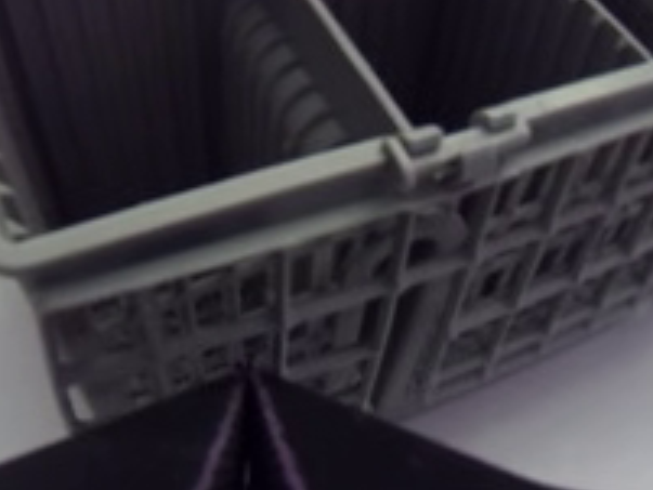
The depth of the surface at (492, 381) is 20.0 centimetres.
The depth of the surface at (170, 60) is 18.9 centimetres.
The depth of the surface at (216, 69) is 19.5 centimetres.
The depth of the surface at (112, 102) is 18.8 centimetres.
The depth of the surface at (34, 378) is 19.2 centimetres.
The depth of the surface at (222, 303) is 11.4 centimetres.
